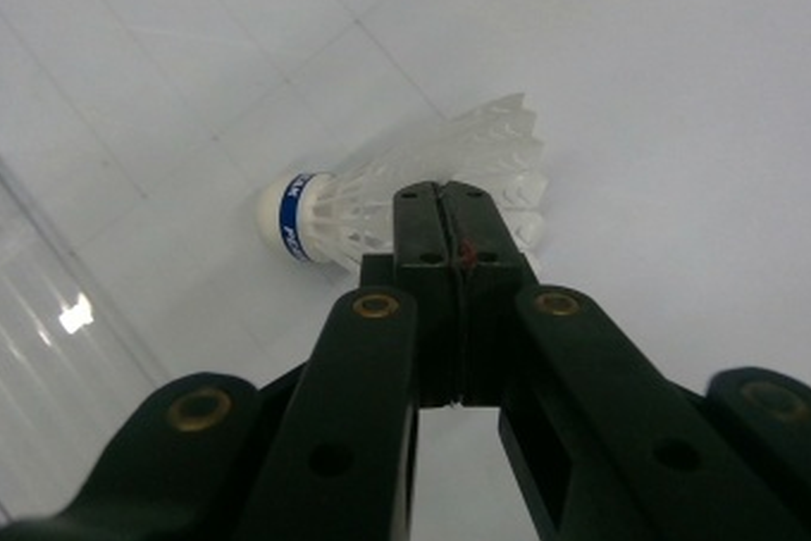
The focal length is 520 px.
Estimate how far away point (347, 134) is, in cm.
16.8
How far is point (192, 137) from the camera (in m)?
0.169
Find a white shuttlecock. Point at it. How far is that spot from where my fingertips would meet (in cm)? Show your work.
Where the fingertips would meet: pixel (433, 235), depth ≈ 10.8 cm
White shuttlecock: pixel (323, 218), depth ≈ 15.0 cm
Ahead = object depth - fingertip depth = 15.0 - 10.8 = 4.2 cm
Right of the fingertips ≈ -3.0 cm
Down from the fingertips ≈ -0.7 cm
Total distance = sqrt(ahead^2 + right^2 + down^2) = sqrt(4.2^2 + (-3.0)^2 + (-0.7)^2) = 5.2 cm
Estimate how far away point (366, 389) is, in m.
0.062
